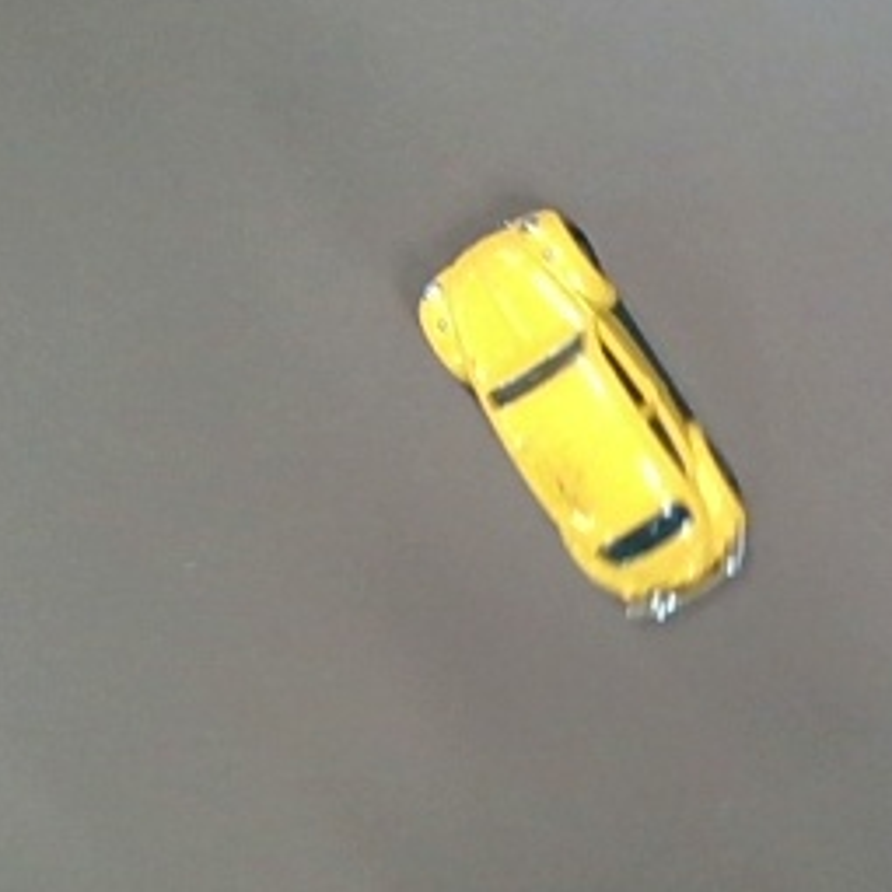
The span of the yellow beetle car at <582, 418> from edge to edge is 5 cm.
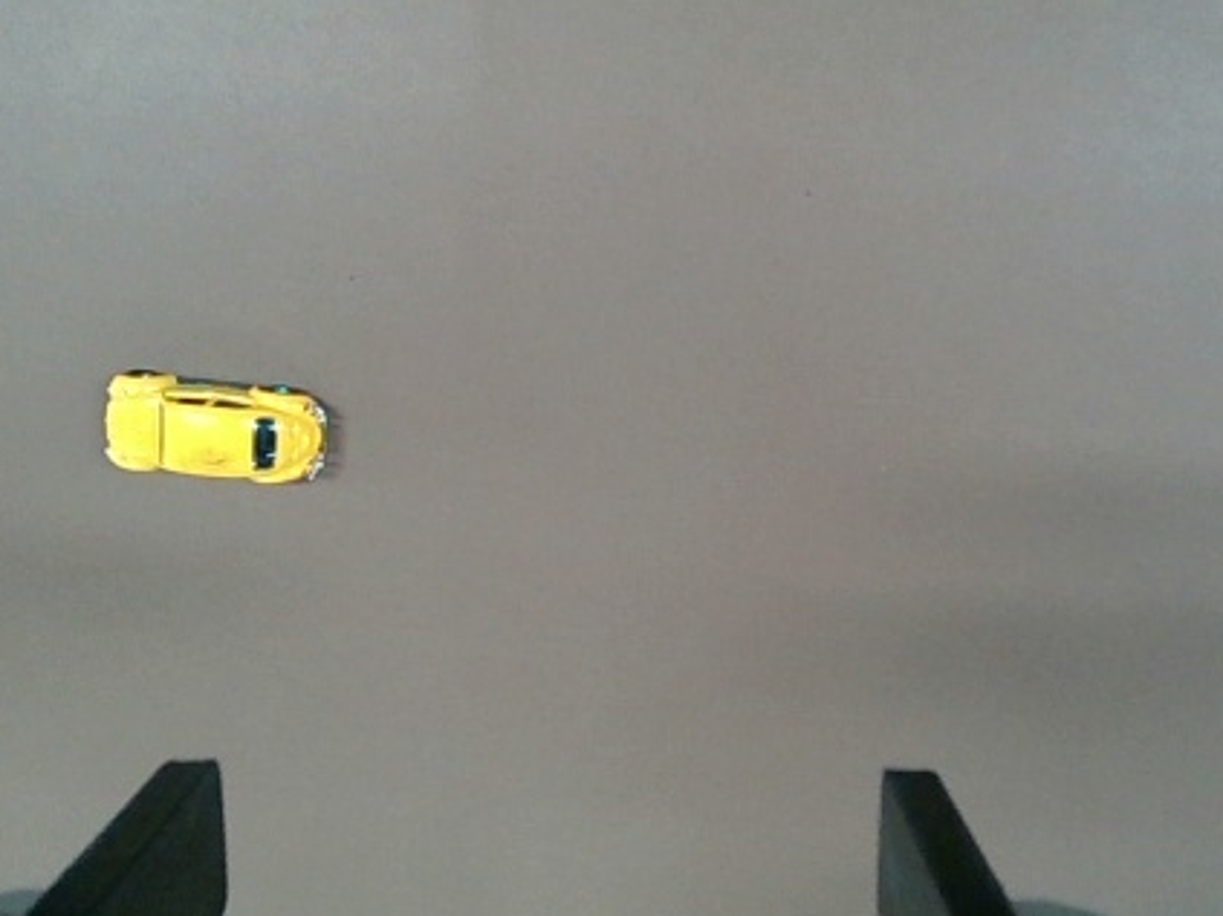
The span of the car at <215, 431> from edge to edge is 5 cm.
